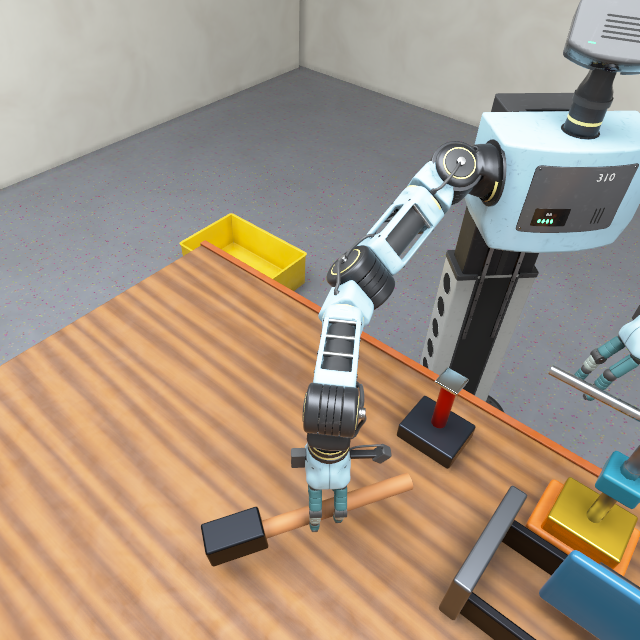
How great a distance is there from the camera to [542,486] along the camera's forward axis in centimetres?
104.8

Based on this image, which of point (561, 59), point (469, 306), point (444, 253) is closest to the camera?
point (469, 306)

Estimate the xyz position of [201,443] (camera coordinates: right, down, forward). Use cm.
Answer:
(-23.0, 24.0, 108.5)

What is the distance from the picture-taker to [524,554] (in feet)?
3.093

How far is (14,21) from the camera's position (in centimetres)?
288.6

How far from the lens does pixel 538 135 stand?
1005 millimetres

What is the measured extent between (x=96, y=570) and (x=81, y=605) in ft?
0.178

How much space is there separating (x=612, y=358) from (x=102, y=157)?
3122 millimetres

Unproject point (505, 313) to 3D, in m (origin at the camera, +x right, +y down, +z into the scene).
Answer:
(0.501, -0.018, 1.508)

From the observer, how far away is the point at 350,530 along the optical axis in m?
0.972

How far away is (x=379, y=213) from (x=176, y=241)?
114.9cm

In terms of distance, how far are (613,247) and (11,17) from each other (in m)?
3.403

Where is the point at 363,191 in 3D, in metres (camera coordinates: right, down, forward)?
(0.263, -0.777, 3.377)

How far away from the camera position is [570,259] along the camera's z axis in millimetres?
2970

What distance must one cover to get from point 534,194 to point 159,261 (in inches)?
85.03

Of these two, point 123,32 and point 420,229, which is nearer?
point 420,229

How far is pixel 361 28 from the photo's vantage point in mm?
4243

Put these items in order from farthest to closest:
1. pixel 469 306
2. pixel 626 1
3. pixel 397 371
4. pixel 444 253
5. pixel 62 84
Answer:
pixel 62 84, pixel 444 253, pixel 469 306, pixel 397 371, pixel 626 1

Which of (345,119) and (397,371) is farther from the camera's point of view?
(345,119)

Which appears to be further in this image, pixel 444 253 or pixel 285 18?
pixel 285 18

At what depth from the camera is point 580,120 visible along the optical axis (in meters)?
0.987

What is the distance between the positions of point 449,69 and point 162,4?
6.488 feet

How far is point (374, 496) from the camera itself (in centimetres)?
88.5
